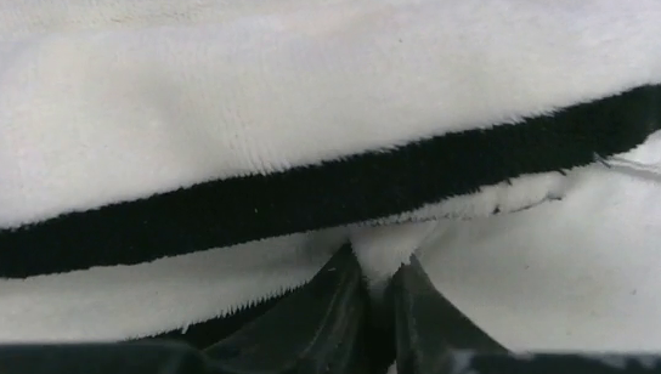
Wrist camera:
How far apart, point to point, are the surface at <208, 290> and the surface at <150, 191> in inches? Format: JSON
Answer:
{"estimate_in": 1.4}
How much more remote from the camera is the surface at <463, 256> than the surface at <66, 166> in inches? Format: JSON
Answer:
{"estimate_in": 1.7}
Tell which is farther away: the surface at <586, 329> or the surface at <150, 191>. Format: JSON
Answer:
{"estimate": "surface at <586, 329>"}
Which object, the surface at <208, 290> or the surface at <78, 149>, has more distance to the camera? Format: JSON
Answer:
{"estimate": "surface at <208, 290>"}
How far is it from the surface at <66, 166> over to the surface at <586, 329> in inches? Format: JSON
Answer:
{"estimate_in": 6.2}
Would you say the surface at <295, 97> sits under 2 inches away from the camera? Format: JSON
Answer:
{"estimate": false}
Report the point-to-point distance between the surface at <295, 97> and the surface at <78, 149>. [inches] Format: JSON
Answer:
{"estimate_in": 1.9}
